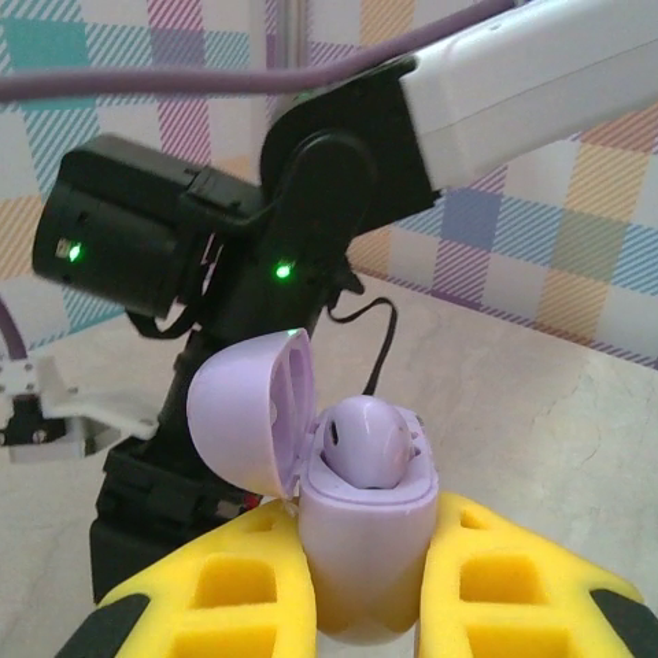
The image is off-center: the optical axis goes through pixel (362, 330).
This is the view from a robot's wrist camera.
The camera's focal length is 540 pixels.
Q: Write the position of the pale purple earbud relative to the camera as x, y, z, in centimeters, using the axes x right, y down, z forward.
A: (0.1, 1.5, 7.5)
